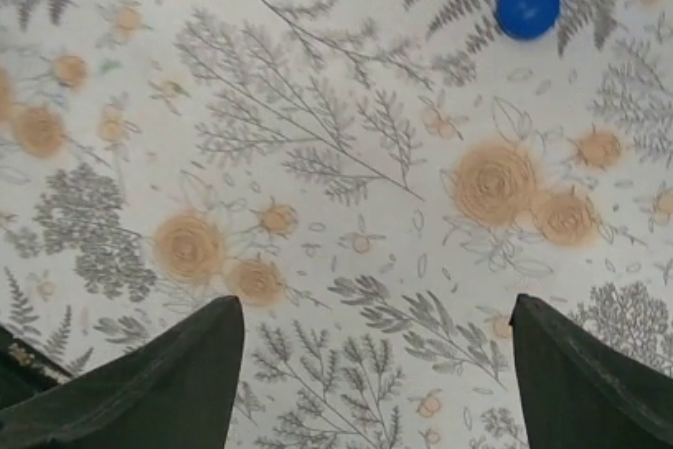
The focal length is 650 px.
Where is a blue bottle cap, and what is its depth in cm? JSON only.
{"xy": [527, 5], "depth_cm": 31.0}
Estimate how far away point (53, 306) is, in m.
0.378
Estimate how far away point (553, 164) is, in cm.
33.4
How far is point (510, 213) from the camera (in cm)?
34.1
